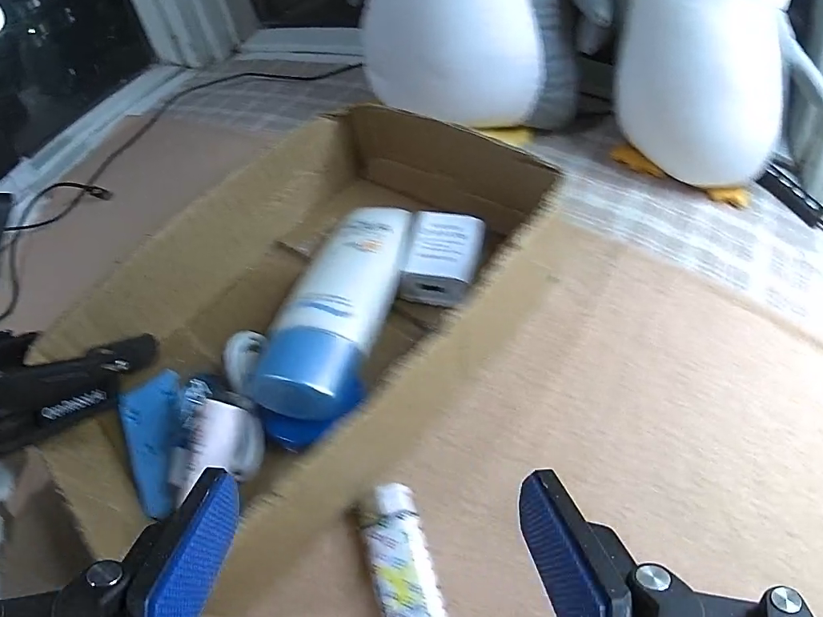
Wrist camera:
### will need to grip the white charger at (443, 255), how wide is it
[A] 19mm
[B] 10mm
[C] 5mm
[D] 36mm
[D]

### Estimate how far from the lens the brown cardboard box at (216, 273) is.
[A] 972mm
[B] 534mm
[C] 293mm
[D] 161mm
[C]

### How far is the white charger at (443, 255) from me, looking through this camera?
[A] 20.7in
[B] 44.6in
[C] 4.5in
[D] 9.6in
[D]

